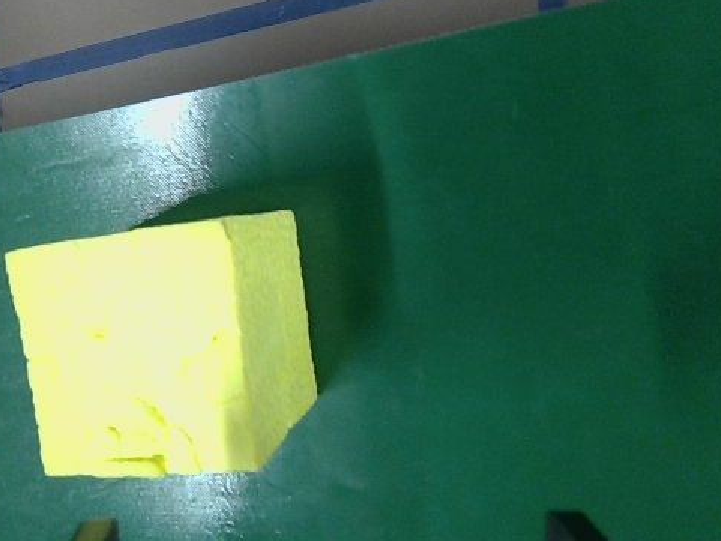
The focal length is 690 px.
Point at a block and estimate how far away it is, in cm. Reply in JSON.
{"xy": [164, 341], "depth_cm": 16.2}
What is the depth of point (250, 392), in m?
0.159
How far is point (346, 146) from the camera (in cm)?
20.5
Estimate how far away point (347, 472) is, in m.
0.215
